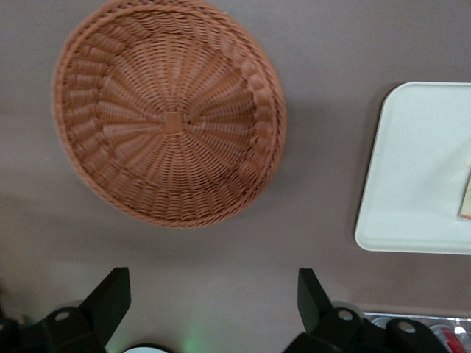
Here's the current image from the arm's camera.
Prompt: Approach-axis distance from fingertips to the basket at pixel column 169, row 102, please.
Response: Looks like 24.7 cm.

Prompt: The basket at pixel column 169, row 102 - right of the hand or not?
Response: no

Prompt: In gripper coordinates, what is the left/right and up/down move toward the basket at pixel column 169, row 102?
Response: It's 7.9 cm left and 11.9 cm up.

